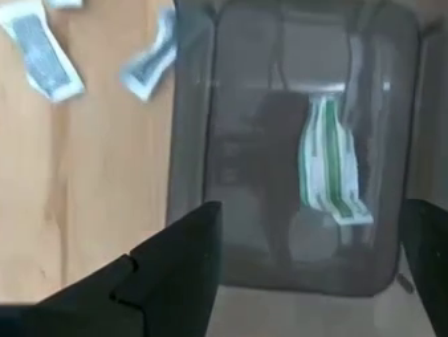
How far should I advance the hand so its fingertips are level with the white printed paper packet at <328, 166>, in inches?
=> around 5.2 in
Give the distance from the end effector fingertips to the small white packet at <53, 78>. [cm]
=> around 20.3 cm
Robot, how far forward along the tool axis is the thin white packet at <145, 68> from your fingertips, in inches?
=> around 6.0 in
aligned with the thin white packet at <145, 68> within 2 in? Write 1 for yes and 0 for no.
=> 0
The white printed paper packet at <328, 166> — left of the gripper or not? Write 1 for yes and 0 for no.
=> 0
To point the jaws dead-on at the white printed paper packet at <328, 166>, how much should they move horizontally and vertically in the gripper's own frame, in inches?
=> right by 0.9 in, down by 1.8 in
